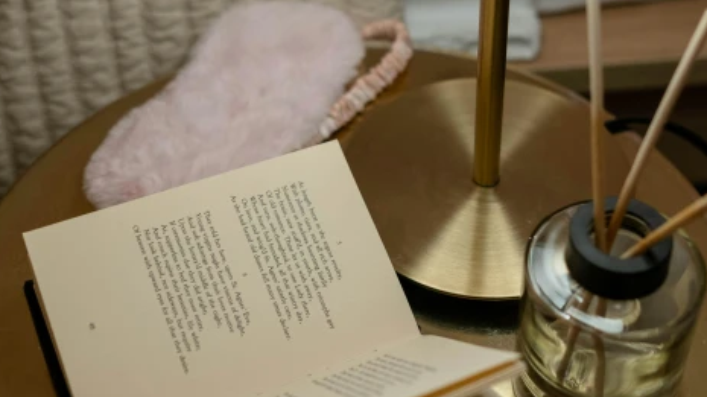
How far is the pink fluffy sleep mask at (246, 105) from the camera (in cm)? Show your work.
Opposite edges: (91, 154), (411, 57)
True span ≈ 23.0 cm
Apparent span = √((411 - 91)² + (154 - 57)²) = 334 px
Focal length ≈ 1090 px
Distance from the camera = focal length · true span / apparent span = 1090 · 23.0 / 334 = 75.1 cm
